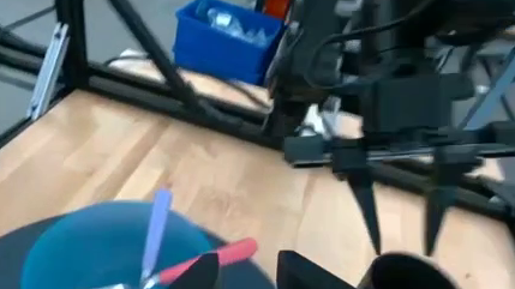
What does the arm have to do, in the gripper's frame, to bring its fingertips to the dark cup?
Move the gripper 15.7 cm to the right, 12.6 cm down and 19.3 cm forward.
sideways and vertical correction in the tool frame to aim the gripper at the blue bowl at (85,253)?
Aligning the claw with the blue bowl at (85,253) in the gripper frame takes 13.7 cm to the left and 13.5 cm down.
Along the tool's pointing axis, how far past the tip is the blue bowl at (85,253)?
Roughly 25.6 cm ahead of the tips.
